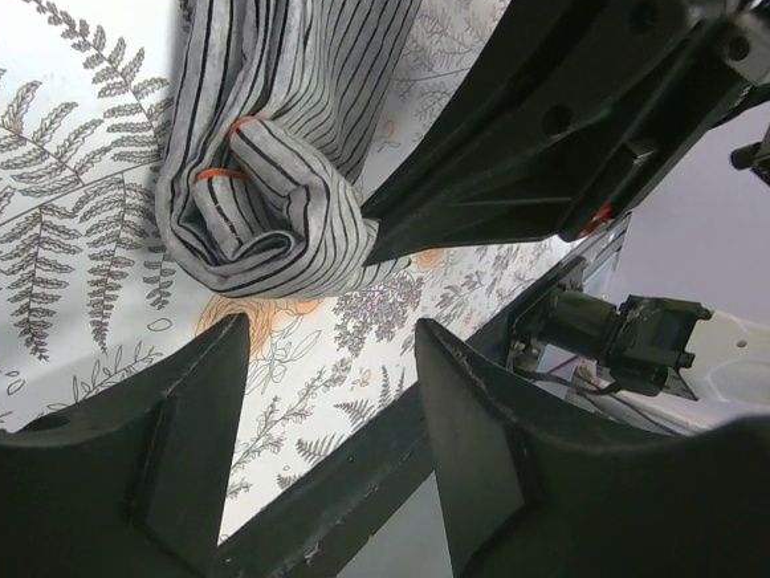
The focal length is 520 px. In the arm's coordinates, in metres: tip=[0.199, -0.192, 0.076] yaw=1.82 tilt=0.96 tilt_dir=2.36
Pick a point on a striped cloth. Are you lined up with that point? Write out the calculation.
Striped cloth: pixel (302, 21)
Going straight down, the gripper lands at: (277, 303)
Gap right in the picture ≈ 0.035 m
Gap up in the picture ≈ 0.079 m
Picture right, in the arm's axes = (cos(yaw), sin(yaw)) = (cos(1.82), sin(1.82)) = (-0.247, 0.969)
Picture up, in the arm's axes = (-sin(yaw), cos(yaw)) = (-0.969, -0.247)
Move = gap right * picture right + gap up * picture up = 0.035 * (-0.247, 0.969) + 0.079 * (-0.969, -0.247) = (-0.085, 0.014) m
New position = tip + move = (0.199, -0.192) + (-0.085, 0.014) = (0.114, -0.178) m
Distance to move = sqrt((-0.085)^2 + 0.014^2) = 0.086 m
Lined up (within 0.02 m)? 0.086 >= 0.02, so no
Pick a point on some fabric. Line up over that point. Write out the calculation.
Fabric: pixel (56, 293)
Going straight down, the gripper lands at: (277, 303)
Gap right in the picture ≈ -0.048 m
Gap up in the picture ≈ 0.010 m
Picture right, in the arm's axes = (cos(yaw), sin(yaw)) = (cos(1.82), sin(1.82)) = (-0.247, 0.969)
Picture up, in the arm's axes = (-sin(yaw), cos(yaw)) = (-0.969, -0.247)
Move = gap right * picture right + gap up * picture up = -0.048 * (-0.247, 0.969) + 0.010 * (-0.969, -0.247) = (0.002, -0.049) m
New position = tip + move = (0.199, -0.192) + (0.002, -0.049) = (0.201, -0.241) m
Distance to move = sqrt(0.002^2 + (-0.049)^2) = 0.049 m
Lined up before the move (within 0.02 m)? 0.049 >= 0.02, so no
